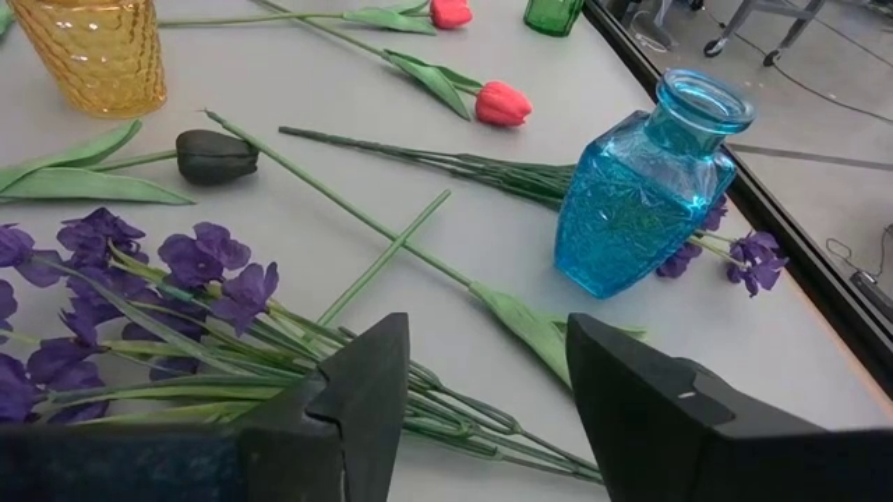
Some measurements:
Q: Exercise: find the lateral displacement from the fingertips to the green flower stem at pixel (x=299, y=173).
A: Left by 104 millimeters.
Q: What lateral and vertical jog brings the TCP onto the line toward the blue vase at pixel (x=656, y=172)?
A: Right by 88 millimeters, then up by 17 millimeters.
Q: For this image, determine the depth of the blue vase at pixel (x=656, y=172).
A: About 212 millimeters.
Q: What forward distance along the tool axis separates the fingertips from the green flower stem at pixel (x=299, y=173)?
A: About 184 millimeters.
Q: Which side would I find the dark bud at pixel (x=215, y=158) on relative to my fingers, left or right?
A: Left.
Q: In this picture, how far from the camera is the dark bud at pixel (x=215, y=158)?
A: About 259 millimeters.
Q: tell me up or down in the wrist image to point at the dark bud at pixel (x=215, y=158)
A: Up.
